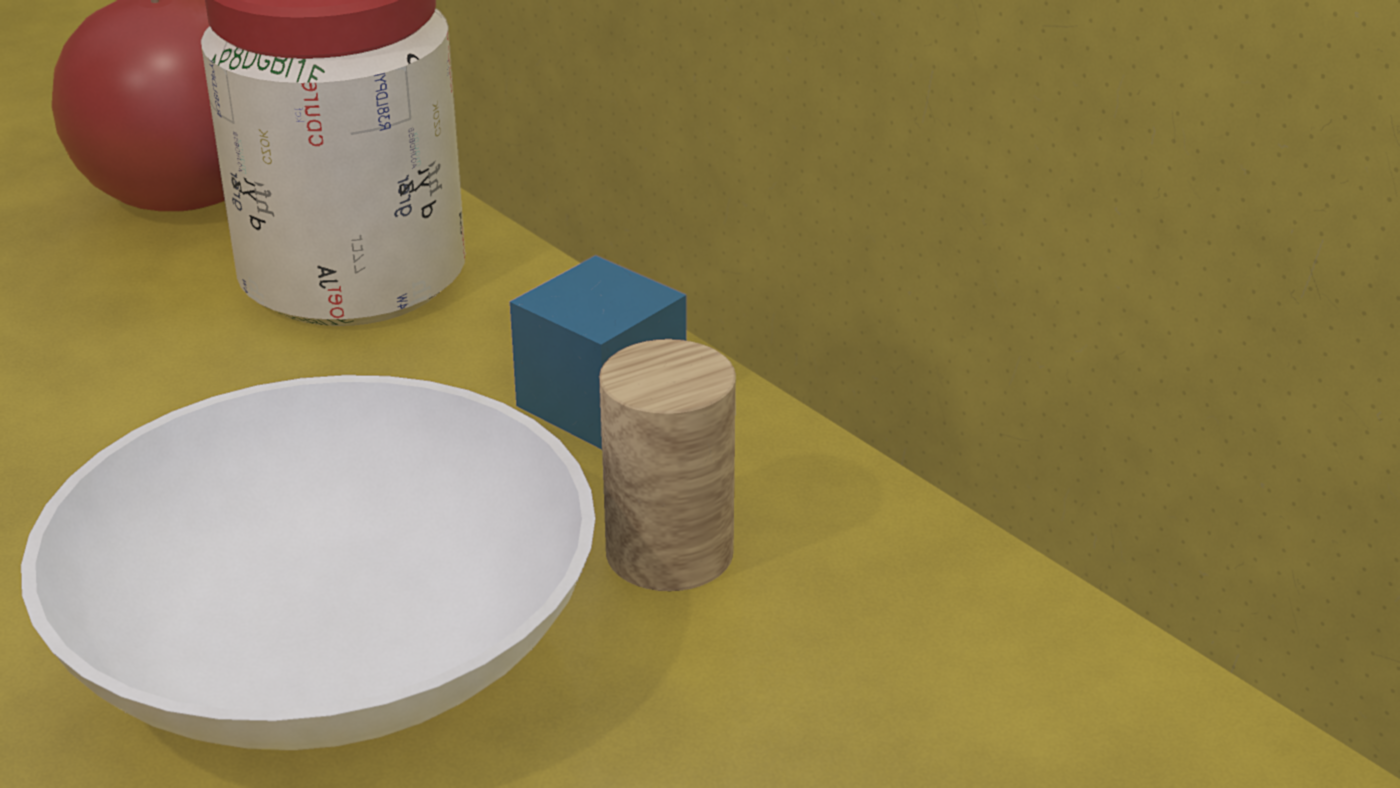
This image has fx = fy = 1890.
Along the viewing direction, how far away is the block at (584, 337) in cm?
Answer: Approximately 50.4cm.
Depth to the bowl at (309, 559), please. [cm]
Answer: Approximately 47.2cm.
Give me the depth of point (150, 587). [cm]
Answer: Approximately 45.5cm.
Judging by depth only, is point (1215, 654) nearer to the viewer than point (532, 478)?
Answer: No.
